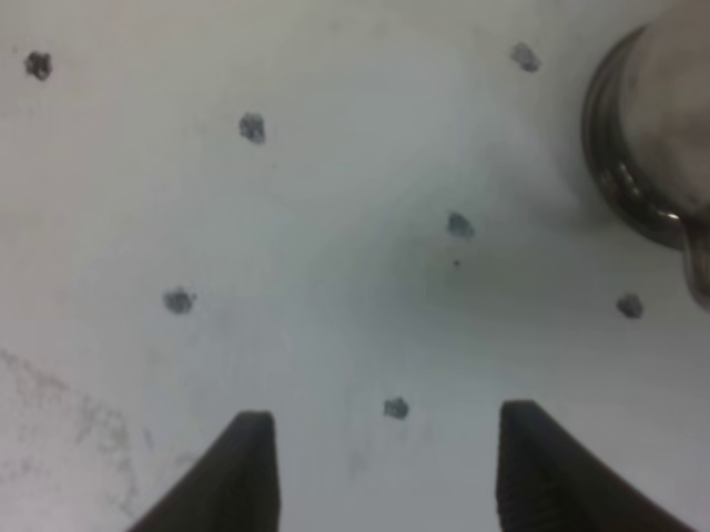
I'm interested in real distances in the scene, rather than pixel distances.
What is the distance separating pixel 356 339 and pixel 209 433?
0.208 feet

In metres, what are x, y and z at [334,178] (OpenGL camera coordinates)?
(-0.007, 0.035, -0.258)

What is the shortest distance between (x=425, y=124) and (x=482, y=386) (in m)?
0.103

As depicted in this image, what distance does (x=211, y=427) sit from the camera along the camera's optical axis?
24.4 cm

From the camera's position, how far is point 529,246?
26.0cm

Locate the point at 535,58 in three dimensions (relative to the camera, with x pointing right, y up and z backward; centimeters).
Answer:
(7.2, 8.5, -26.8)

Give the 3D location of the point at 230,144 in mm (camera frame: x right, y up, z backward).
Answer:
(-47, 48, -256)

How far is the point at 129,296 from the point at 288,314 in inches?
2.32

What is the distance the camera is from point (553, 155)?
0.867 ft

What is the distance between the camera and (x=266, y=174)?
0.256 meters

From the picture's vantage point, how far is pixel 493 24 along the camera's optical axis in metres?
0.269

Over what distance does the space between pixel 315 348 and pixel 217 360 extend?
0.119 ft

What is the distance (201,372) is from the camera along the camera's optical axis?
246 millimetres

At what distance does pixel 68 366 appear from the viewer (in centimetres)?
24.4

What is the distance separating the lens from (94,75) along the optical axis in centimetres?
25.6

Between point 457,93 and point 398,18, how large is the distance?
0.038 metres

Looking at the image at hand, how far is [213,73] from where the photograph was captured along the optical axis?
0.850 ft

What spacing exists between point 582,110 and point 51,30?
0.675ft
